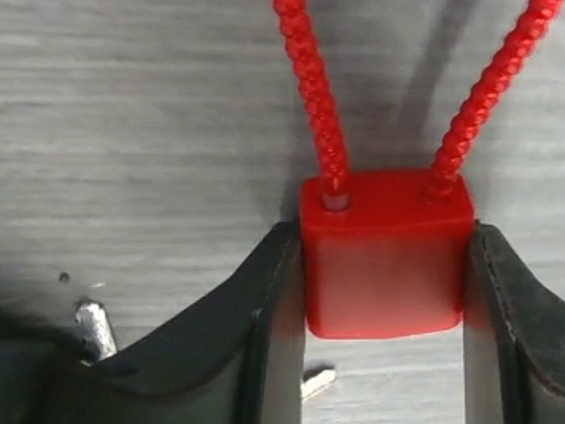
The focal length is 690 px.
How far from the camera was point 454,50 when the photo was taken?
0.125m

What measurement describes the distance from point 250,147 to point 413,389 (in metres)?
0.087

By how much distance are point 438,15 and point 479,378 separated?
0.064 metres

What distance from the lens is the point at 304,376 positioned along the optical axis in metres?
0.182

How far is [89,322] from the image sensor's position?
0.168 metres

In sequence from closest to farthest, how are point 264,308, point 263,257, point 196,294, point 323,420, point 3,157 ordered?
point 264,308, point 263,257, point 3,157, point 196,294, point 323,420

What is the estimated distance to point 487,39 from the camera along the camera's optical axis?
124 millimetres

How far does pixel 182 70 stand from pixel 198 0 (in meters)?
0.014

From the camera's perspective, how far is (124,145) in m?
0.140

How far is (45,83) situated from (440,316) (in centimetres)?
8.8

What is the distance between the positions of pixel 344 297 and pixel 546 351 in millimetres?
64

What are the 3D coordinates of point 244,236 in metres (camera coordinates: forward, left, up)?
(0.154, 0.008, -0.005)

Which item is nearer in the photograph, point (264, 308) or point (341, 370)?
point (264, 308)

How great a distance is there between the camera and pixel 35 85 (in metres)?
0.132

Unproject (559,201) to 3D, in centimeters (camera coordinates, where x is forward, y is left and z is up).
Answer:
(14.7, -6.2, 0.2)

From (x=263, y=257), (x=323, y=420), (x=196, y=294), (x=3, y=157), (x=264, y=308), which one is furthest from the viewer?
(x=323, y=420)

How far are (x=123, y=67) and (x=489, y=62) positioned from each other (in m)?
0.068

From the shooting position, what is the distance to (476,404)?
0.370 ft

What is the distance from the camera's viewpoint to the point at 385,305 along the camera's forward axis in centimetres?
13.7

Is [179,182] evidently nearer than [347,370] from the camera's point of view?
Yes

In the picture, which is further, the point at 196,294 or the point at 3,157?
the point at 196,294

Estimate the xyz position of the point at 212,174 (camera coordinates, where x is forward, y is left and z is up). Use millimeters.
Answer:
(144, 14, 8)

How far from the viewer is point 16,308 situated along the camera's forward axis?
0.167 meters
